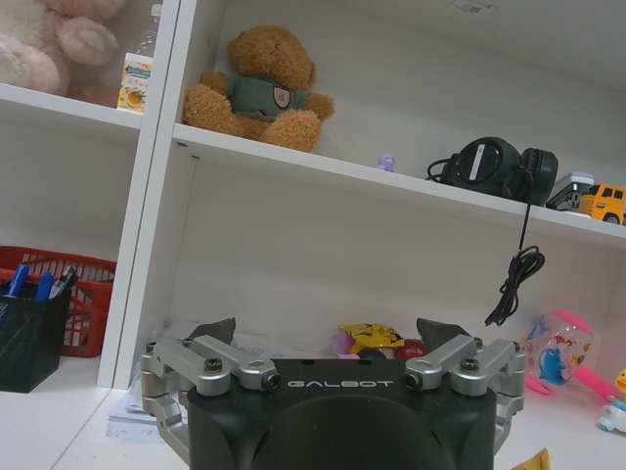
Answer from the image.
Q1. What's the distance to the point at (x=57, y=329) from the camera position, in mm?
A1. Around 479mm

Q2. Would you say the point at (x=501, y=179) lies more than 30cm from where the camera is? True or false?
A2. True

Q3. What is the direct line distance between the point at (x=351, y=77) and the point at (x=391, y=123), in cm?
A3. Around 11.9cm

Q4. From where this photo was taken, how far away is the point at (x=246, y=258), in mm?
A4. Around 742mm

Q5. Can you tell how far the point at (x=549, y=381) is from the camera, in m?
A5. Around 0.763m

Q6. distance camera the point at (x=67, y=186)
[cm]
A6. Around 67.7cm

